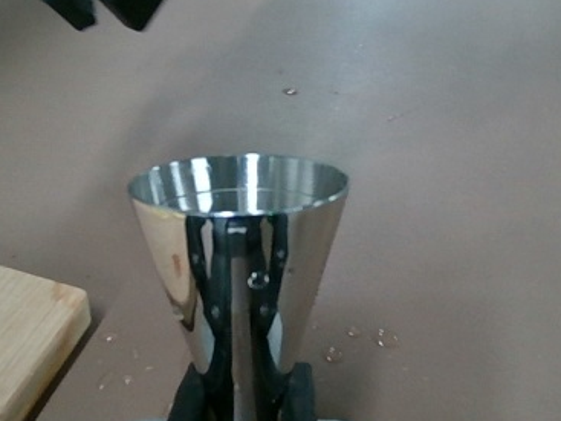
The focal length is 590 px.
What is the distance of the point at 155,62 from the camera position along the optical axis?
0.443 meters

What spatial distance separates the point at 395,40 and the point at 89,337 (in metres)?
0.385

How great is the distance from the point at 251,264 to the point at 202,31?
1.391 ft

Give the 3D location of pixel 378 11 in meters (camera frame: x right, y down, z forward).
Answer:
(0.096, -0.196, 0.570)

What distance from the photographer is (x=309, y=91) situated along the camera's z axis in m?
0.433

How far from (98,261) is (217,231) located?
0.635 feet

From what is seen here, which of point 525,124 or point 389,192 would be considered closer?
point 389,192

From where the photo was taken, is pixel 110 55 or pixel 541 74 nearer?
pixel 110 55

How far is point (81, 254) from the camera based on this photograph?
0.282 m

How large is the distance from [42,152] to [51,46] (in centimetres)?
14.3

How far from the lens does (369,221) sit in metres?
0.325

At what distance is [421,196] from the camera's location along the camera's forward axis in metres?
0.346

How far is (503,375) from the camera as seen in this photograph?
0.255 m

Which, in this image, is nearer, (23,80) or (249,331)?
(249,331)

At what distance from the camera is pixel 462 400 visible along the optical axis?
0.244m

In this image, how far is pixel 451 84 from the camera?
0.463 metres

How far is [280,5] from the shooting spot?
0.559m

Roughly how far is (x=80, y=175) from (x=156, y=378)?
140 millimetres

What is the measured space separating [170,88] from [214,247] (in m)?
0.330

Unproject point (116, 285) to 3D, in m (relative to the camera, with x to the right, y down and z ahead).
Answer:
(-0.074, 0.033, 0.270)

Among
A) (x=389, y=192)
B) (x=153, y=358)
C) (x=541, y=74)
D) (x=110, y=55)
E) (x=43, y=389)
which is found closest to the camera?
(x=43, y=389)

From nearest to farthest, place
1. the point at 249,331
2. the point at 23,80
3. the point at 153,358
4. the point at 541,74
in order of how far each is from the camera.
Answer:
the point at 249,331, the point at 153,358, the point at 23,80, the point at 541,74

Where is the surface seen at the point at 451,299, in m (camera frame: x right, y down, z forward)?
(0.082, 0.042, 0.286)
